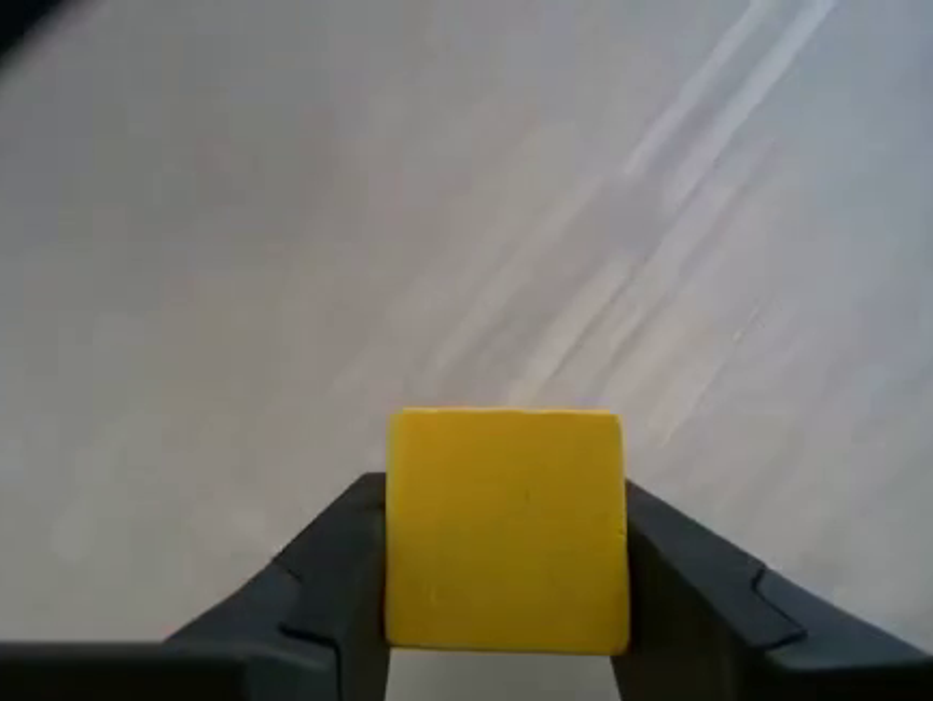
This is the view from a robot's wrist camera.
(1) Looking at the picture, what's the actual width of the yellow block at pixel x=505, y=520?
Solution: Roughly 29 mm
